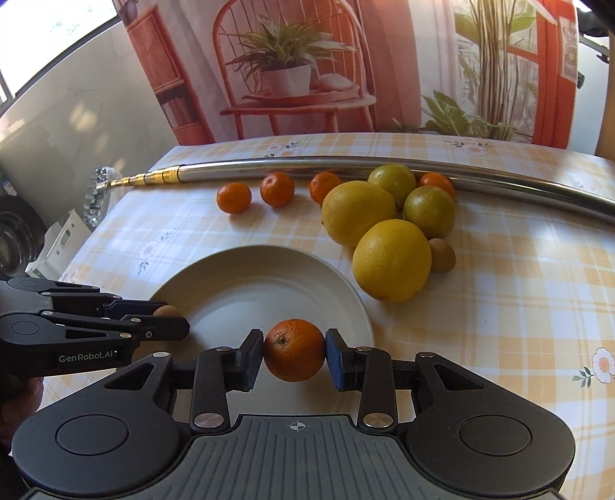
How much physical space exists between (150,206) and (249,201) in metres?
0.199

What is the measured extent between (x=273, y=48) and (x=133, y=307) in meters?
0.677

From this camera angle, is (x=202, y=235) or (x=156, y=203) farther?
(x=156, y=203)

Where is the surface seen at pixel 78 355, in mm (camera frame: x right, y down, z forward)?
(-113, 45, 113)

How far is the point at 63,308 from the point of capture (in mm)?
161

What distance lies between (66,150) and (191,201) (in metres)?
1.133

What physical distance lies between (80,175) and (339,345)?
144.0cm

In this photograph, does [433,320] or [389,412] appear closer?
[389,412]

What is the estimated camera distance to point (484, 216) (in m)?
0.230

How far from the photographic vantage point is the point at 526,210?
0.716ft

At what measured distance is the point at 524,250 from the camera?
19.4 centimetres

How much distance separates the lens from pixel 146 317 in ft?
0.583

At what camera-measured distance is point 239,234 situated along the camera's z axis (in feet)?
0.980

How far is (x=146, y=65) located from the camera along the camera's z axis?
68.1 centimetres

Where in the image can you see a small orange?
(436,181)

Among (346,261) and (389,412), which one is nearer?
(389,412)

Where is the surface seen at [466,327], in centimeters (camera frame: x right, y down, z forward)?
(12.1, 4.2, 17.4)

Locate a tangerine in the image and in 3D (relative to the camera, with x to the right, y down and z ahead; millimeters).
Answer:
[294,349], at (0, 36, 126)

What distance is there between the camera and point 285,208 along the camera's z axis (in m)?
0.306
